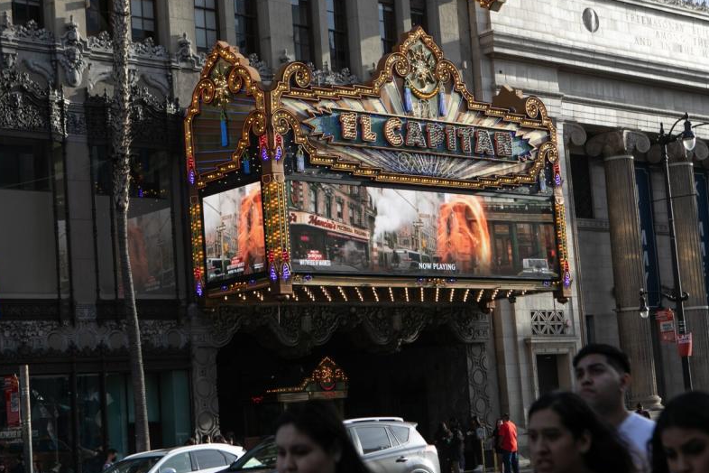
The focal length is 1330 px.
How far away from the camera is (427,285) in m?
37.2

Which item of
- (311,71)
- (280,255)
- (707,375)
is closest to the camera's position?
(280,255)

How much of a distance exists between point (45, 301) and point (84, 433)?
11.4 ft

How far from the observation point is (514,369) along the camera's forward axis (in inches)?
1696

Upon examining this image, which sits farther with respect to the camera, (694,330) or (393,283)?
(694,330)

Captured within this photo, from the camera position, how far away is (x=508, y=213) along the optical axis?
39318 millimetres

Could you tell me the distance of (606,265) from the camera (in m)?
48.9

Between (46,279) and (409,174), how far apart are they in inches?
401

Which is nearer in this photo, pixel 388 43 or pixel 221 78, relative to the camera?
pixel 221 78

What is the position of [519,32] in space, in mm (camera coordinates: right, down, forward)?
(5599, -6918, 45392)

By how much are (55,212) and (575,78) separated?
2104cm

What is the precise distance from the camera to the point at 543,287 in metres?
39.9

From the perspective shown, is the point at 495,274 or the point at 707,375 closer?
the point at 495,274

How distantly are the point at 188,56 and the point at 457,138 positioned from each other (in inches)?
314

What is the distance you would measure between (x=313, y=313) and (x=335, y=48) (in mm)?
8834

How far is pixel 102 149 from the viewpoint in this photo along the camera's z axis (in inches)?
1376

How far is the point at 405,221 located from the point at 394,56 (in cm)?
467

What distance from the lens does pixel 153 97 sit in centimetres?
3645

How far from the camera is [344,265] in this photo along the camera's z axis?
115 feet

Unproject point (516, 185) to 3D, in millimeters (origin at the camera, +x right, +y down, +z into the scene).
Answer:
(4809, -1514, 39604)

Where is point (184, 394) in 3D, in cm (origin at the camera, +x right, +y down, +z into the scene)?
(-459, 427, 3600)

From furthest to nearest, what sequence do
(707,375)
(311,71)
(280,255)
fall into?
1. (707,375)
2. (311,71)
3. (280,255)

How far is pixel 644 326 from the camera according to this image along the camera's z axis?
46995mm
